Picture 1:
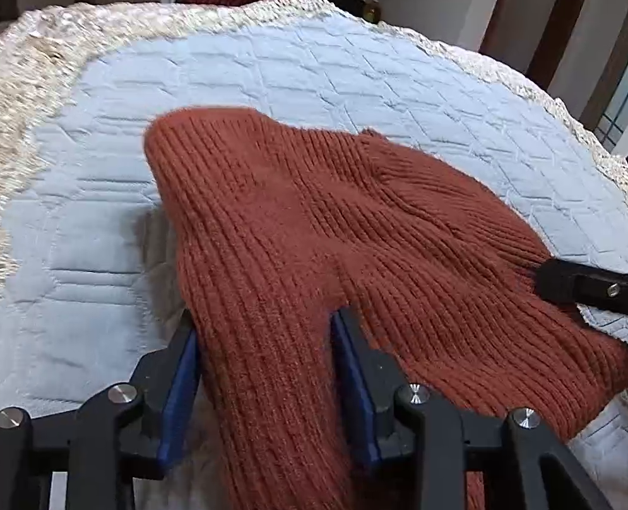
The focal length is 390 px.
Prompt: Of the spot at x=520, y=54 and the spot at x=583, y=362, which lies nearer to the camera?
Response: the spot at x=583, y=362

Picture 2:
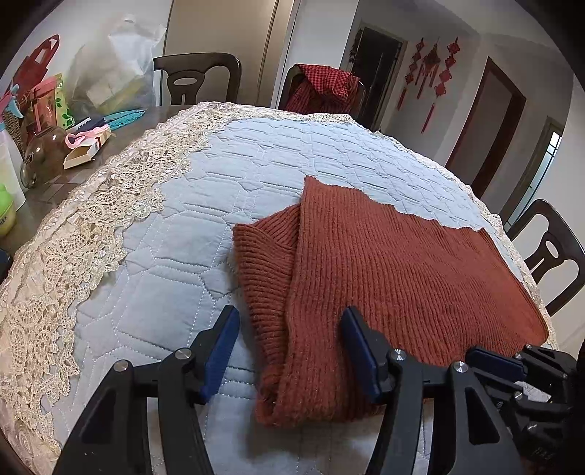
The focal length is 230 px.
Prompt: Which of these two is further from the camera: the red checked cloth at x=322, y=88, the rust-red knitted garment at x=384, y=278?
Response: the red checked cloth

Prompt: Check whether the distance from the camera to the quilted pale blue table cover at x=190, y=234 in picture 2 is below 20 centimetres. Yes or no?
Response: yes

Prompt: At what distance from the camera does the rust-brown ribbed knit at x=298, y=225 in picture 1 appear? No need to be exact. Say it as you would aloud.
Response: fourteen centimetres

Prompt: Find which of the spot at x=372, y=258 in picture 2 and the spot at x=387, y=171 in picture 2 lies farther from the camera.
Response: the spot at x=387, y=171 in picture 2

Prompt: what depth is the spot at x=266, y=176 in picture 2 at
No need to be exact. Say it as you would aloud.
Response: twenty-four centimetres

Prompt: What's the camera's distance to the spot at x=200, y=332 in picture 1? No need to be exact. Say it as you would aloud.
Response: ten centimetres

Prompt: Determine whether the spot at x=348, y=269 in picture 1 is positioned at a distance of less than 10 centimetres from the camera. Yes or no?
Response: no

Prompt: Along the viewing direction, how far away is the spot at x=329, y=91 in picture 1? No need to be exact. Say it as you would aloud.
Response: thirty-one centimetres

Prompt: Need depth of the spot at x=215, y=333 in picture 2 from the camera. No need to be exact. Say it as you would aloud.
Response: nine centimetres

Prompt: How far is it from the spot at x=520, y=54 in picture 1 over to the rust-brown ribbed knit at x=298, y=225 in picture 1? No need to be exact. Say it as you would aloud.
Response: three hundred twenty-four centimetres

